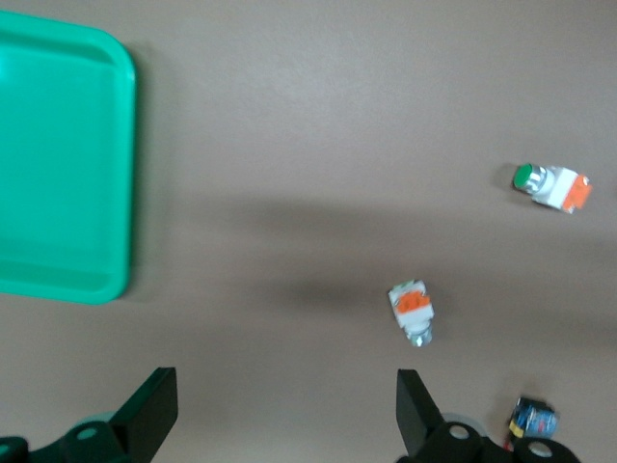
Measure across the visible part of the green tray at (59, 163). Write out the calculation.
Real span: about 26.4 cm
Opposite edges: (68, 23), (68, 301)
Apparent span = 301 - 23 = 278 px
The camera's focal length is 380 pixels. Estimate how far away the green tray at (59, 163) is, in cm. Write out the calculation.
Depth = focal length * real span / apparent span = 380 * 26.4 / 278 = 36.1 cm
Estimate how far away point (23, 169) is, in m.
0.379
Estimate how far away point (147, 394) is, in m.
0.125
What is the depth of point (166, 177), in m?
0.382
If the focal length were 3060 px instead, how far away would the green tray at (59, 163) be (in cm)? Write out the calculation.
Depth = focal length * real span / apparent span = 3060 * 26.4 / 278 = 290.6 cm
